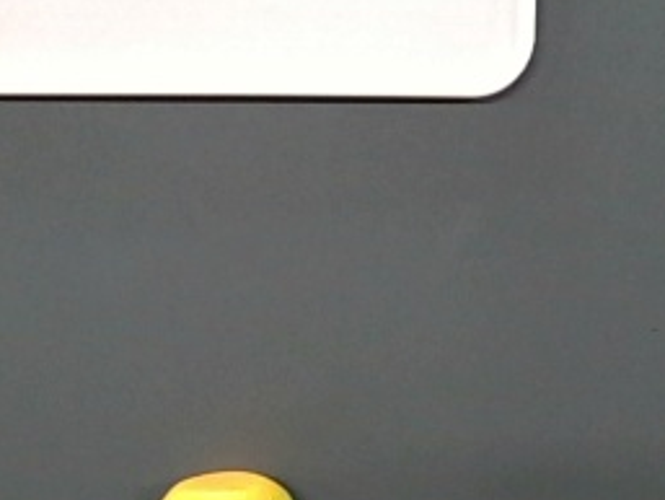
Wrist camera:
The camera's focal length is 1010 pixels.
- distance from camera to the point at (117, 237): 24 in
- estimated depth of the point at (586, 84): 23 in
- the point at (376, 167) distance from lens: 24 in
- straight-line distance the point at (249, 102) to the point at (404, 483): 10 in
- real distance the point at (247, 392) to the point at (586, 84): 11 in
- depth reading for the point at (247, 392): 25 in
